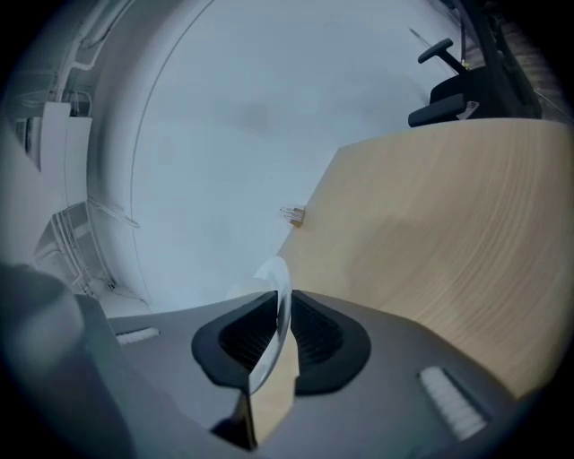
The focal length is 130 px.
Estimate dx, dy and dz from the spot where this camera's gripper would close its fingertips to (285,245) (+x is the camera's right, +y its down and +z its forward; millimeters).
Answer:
(3, 63, 714)

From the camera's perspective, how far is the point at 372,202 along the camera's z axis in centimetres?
26.7

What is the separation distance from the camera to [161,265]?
108.1 cm

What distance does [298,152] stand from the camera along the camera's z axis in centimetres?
66.8

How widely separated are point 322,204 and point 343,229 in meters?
0.223

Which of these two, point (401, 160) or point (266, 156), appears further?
point (266, 156)

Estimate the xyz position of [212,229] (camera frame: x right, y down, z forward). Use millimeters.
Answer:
(-514, 20, 874)

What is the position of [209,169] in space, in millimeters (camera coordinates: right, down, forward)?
(-457, -335, 712)

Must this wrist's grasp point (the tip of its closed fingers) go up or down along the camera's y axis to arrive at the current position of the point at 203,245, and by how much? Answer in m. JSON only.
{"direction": "down", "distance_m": 0.092}

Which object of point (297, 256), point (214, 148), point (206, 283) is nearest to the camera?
point (297, 256)

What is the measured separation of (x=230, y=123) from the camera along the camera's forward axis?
60.6cm

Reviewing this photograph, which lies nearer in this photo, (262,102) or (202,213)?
(262,102)

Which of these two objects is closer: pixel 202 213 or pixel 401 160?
pixel 401 160

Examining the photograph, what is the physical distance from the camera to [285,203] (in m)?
0.783

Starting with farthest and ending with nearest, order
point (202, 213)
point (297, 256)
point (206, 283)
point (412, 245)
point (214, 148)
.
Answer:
point (206, 283)
point (202, 213)
point (214, 148)
point (297, 256)
point (412, 245)

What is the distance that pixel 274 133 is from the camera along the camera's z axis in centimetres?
62.8

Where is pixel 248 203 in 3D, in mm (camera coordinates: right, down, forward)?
(-223, -138, 789)

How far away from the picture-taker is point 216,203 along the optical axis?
2.617 ft

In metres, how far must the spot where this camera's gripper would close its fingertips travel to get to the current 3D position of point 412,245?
0.191

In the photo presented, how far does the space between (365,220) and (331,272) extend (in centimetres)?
14.3

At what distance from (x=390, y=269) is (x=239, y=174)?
78.2 cm

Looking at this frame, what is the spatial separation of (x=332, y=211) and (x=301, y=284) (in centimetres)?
25.9

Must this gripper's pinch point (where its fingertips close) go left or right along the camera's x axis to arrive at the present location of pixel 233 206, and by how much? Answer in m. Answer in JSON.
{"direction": "left", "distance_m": 0.317}

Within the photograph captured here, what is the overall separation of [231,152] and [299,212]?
0.506m

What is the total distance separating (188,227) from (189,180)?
0.346 m

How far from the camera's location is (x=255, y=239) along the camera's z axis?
0.893 meters

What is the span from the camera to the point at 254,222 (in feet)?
2.763
